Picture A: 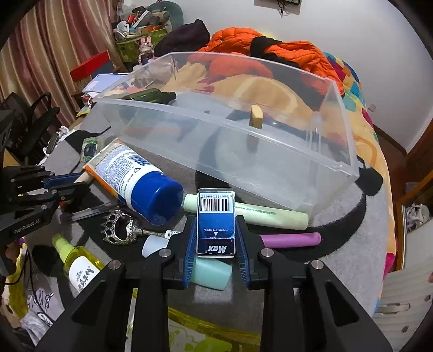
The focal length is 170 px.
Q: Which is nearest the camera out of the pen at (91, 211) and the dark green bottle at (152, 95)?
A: the pen
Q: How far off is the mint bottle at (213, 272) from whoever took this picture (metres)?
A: 0.107 metres
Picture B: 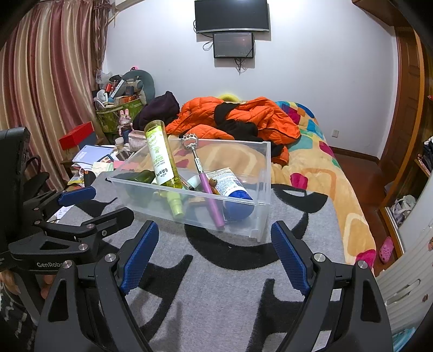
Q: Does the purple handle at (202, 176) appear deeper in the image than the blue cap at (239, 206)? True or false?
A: true
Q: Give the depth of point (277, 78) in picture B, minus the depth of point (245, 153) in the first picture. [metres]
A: 1.297 metres
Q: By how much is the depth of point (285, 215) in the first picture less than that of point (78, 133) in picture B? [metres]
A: 0.727 metres
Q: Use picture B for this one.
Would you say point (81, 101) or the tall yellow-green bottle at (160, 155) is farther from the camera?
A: point (81, 101)
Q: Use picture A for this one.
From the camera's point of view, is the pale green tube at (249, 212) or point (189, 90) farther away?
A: point (189, 90)
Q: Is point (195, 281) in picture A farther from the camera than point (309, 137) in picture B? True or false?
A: false
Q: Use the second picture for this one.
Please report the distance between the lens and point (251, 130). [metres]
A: 0.629 metres
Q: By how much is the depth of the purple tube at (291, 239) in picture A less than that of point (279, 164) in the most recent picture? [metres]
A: 0.529 metres
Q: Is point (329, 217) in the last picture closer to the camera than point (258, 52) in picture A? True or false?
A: true
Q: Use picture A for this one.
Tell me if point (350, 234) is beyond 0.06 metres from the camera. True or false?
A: true
